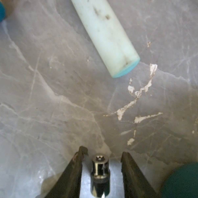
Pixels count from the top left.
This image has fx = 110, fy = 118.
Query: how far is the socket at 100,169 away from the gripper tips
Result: About 0.9 centimetres
